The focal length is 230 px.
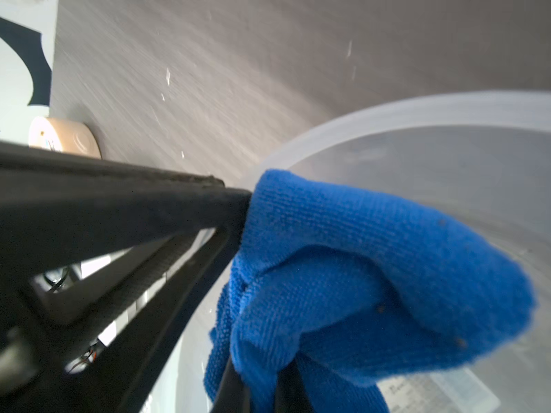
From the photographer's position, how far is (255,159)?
0.179 metres

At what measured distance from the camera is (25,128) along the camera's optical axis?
411 millimetres

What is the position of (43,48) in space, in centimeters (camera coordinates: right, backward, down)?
(-37.5, -36.9, -23.9)

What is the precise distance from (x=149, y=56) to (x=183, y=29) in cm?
5.1

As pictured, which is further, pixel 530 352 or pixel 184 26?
pixel 184 26

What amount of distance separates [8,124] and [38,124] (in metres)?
0.197

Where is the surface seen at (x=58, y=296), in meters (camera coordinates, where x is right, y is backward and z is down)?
(-0.068, -0.071, 0.026)

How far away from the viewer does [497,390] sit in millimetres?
121

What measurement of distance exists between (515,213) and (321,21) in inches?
5.50

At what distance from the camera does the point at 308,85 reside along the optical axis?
0.493 ft

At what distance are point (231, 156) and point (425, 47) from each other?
138 millimetres

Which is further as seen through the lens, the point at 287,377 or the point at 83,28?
the point at 83,28

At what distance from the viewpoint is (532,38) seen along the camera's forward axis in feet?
0.328

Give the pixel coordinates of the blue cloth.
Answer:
(380, 267)

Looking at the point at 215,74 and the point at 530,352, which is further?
the point at 215,74

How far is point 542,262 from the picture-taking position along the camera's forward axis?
4.21 inches

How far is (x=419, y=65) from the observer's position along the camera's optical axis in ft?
0.395

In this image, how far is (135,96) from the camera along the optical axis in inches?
9.64
